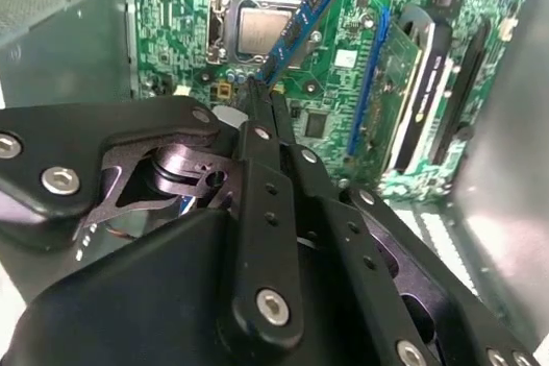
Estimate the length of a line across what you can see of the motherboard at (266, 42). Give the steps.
Actual span ~ 24.5 cm
Opposite edges: (135, 42), (508, 42)
Apparent span = 508 - 135 = 373 px
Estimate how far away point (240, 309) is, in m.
0.06
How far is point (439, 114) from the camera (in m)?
0.28
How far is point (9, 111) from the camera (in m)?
0.08
